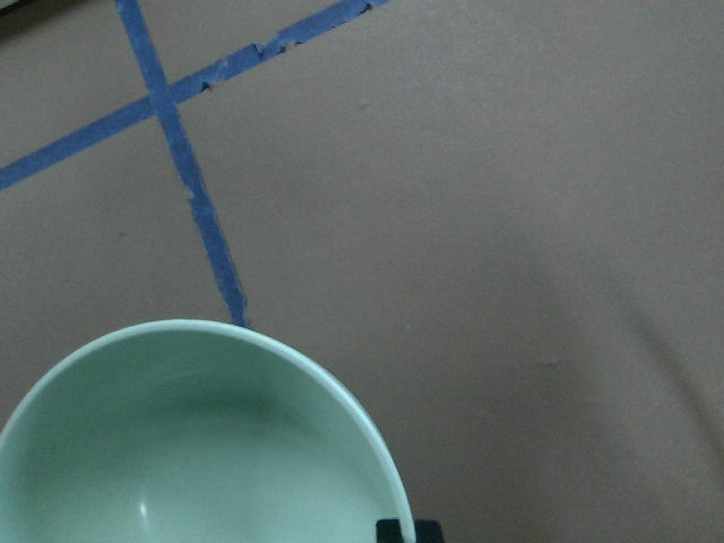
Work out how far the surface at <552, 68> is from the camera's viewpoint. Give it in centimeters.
about 20.3 centimeters
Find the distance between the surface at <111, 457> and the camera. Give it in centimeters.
about 18.6 centimeters
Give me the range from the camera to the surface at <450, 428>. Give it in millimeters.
about 201 millimeters
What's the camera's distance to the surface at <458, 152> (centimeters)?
about 20.7 centimeters
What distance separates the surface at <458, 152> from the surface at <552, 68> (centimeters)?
about 4.8 centimeters
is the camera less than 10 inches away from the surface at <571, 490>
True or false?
true
